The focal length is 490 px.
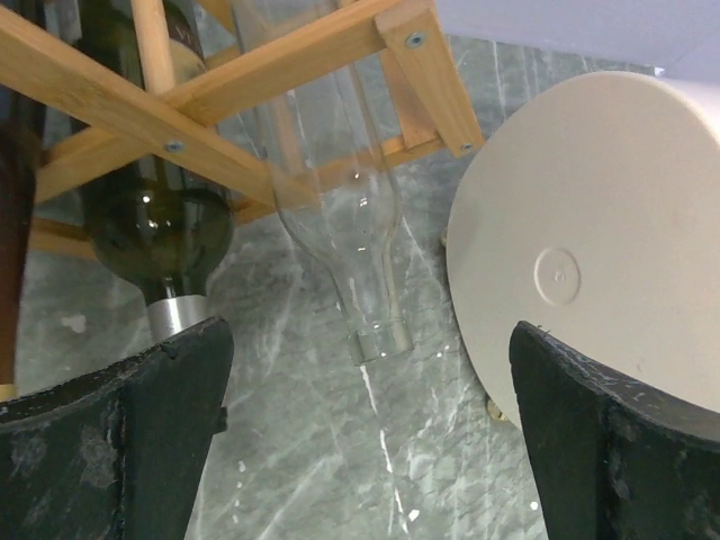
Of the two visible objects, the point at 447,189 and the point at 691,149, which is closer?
the point at 691,149

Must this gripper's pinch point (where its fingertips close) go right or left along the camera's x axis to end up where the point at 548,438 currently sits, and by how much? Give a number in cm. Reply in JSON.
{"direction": "right", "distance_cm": 4.1}

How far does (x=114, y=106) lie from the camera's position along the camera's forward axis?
17.3cm

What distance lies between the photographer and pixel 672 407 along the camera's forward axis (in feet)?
0.263

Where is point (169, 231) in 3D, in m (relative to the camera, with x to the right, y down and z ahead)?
(-0.094, -0.019, 0.246)

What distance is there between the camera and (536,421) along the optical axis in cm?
11.9

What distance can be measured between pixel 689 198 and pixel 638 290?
53 millimetres

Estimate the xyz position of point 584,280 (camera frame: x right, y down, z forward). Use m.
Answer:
(0.132, 0.006, 0.276)

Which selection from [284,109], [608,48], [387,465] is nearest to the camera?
[284,109]

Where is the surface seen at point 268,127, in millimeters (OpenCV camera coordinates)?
(-44, -69, 240)

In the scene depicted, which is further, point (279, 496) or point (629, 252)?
point (279, 496)

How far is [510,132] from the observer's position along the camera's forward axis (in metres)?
0.322

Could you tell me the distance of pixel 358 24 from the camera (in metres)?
0.169

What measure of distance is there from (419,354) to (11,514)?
0.340m

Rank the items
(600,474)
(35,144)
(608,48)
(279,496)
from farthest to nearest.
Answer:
(608,48) > (279,496) > (35,144) > (600,474)

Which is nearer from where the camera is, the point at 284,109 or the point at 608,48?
the point at 284,109

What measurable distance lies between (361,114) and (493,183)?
14.3 centimetres

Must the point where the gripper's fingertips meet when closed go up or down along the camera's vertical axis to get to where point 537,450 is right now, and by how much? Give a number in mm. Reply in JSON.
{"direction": "down", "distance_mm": 27}

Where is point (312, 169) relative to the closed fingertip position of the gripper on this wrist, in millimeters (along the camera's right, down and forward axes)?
(-25, -65, 77)

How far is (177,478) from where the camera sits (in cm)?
11.5

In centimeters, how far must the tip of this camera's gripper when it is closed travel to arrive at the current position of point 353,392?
22.2

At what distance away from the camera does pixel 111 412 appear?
0.088m

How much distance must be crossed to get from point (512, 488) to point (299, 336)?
21.2 cm

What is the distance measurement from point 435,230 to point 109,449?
37.7 centimetres

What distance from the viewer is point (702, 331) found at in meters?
0.217

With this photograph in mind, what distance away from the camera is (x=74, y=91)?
161mm

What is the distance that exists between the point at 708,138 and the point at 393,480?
0.286 metres
